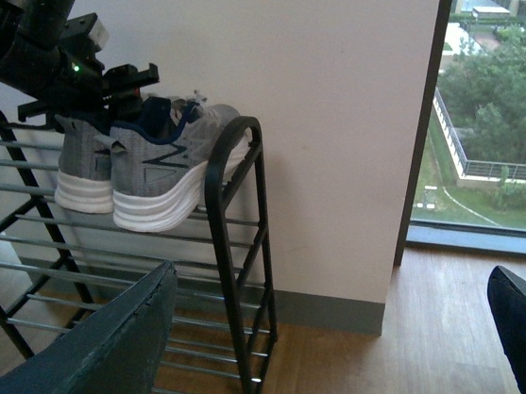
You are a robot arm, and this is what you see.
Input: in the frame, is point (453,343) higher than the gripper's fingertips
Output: No.
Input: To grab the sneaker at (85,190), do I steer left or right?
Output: Left.
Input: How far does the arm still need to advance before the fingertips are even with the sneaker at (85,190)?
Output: Roughly 0.272 m.
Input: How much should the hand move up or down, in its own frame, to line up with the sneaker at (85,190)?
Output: 0.132 m down.
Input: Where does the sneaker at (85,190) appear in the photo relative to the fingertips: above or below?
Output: Above.
